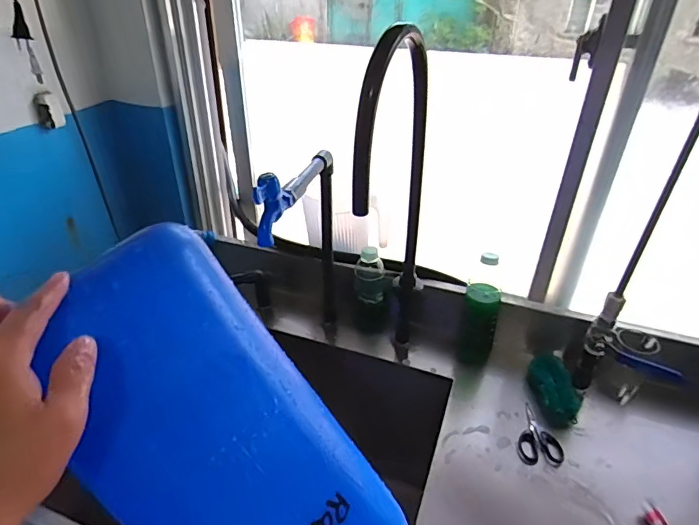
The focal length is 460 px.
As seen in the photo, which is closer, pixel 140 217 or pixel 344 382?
pixel 344 382

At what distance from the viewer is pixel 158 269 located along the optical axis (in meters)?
0.34

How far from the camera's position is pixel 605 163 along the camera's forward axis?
0.77 metres

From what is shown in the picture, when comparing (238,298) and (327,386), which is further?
(327,386)

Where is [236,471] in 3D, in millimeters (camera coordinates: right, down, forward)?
(-86, 159, 351)

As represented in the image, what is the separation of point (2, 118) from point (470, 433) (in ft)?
3.06

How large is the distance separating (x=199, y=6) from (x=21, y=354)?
0.89 metres

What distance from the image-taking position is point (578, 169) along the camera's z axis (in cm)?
76.5

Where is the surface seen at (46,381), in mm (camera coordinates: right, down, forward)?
(-162, 64, 247)

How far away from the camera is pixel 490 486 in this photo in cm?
64.7

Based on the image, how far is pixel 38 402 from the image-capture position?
0.23m

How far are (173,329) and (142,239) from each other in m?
0.07

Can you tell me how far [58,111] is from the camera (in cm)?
84.0

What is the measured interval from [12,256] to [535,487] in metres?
0.96

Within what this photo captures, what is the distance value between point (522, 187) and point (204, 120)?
0.68 metres

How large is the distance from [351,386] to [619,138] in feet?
2.13

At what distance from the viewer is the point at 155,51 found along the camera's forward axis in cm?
87.9

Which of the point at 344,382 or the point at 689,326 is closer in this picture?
the point at 344,382

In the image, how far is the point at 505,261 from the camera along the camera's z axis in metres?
0.94

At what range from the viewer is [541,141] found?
79.1 centimetres

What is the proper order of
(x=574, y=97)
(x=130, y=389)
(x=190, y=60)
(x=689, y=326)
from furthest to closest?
(x=689, y=326) → (x=190, y=60) → (x=574, y=97) → (x=130, y=389)

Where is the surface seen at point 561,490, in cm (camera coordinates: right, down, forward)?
(29.8, 32.1, 65.0)

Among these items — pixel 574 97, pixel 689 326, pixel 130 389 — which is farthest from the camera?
pixel 689 326
